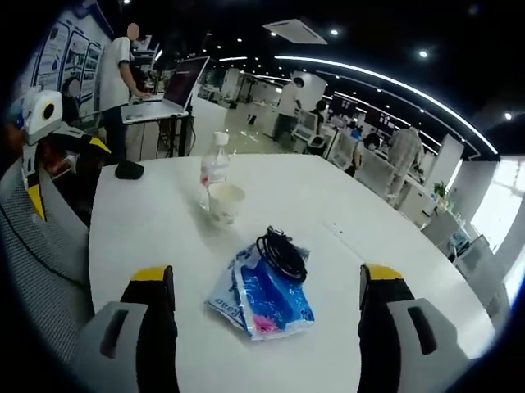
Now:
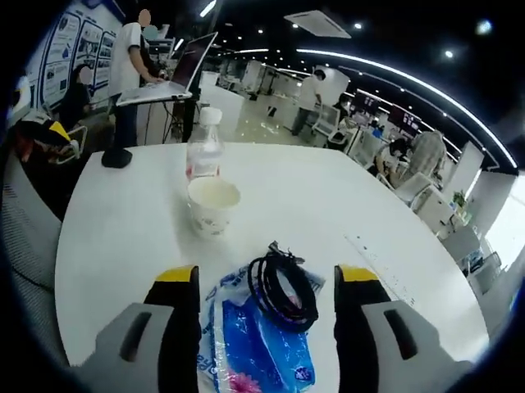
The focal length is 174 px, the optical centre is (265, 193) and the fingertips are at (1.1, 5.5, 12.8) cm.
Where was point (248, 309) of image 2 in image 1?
[260, 269]
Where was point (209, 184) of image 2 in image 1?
[222, 187]
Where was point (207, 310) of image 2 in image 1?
[230, 276]
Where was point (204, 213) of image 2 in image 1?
[222, 207]
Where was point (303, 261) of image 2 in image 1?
[291, 239]
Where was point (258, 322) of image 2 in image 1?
[271, 275]
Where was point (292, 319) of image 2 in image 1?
[292, 274]
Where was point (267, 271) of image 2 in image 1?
[269, 245]
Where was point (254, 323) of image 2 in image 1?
[267, 277]
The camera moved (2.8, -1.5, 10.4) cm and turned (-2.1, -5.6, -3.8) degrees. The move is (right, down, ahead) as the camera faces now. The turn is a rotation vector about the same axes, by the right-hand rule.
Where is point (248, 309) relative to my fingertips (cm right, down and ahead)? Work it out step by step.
Match in image 1: (260, 269)
Lens distortion: too large to triangulate
Depth ≈ 15.6 cm
Right of the camera ≈ -1.9 cm
Down from the camera ≈ 12.5 cm
From the fingertips = (right, down, depth) − fingertips = (-1.9, 12.5, 15.6) − (1.1, 5.5, 12.8) = (-3.0, 7.0, 2.8) cm
Between the fingers? no
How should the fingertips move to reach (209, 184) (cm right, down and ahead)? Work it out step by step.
Match in image 1: (222, 187)
Lens distortion: small
Without the rotation = (222, 187) rotated by (2.1, 5.6, 3.8) degrees = (240, 179)
Parallax in x = 240 − 209 = 31 px
Pixels from centre = 240 − 265 = -25 px
Depth = (focal length × move right − pixels from centre × move ahead) ÷ parallax = (174 × 2.8 − (-25) × 10.4) ÷ 31 = (487.2 − (-260)) ÷ 31 = 747.2 ÷ 31 = 24.1 cm
Right of the camera ≈ -8.1 cm
Down from the camera ≈ -1.2 cm
From the fingertips = (right, down, depth) − fingertips = (-8.1, -1.2, 24.1) − (1.1, 5.5, 12.8) = (-9.2, -6.7, 11.3) cm
Between the fingers? no
